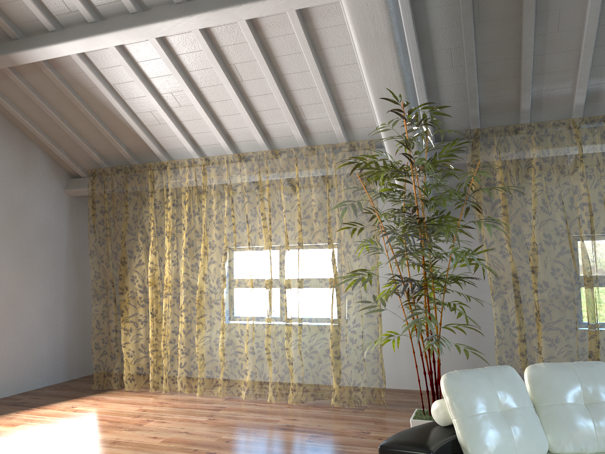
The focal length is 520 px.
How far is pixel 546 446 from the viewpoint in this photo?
2.51m

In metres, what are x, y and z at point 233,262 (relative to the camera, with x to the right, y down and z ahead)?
(-1.92, 0.97, 14.49)

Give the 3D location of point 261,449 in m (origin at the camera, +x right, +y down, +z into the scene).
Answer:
(-0.30, 1.63, 3.83)

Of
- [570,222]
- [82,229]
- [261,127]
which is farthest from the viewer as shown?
[570,222]

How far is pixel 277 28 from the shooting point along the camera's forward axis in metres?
4.30

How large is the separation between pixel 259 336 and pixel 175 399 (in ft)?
27.3

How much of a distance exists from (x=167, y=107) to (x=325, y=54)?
182 centimetres

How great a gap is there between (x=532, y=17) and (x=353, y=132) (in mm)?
1960

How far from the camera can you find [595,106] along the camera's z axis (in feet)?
15.0

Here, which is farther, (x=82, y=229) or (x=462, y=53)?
(x=82, y=229)

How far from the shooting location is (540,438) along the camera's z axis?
249 cm

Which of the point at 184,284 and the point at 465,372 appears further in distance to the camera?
the point at 184,284

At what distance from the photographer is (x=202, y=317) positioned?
863 inches

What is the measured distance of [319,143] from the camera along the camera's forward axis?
551 centimetres

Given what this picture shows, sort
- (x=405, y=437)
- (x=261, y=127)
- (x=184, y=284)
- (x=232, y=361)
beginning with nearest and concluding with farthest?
(x=405, y=437), (x=261, y=127), (x=232, y=361), (x=184, y=284)

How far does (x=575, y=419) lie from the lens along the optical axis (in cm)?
256

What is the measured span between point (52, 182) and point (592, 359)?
12795 millimetres

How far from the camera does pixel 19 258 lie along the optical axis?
5922mm

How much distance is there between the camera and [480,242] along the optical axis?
1074cm

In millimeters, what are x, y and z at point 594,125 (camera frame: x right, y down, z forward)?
(5379, -1876, 9646)

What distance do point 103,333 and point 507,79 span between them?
14.6m

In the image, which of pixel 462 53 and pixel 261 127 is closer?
pixel 462 53

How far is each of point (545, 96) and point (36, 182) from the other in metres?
5.54
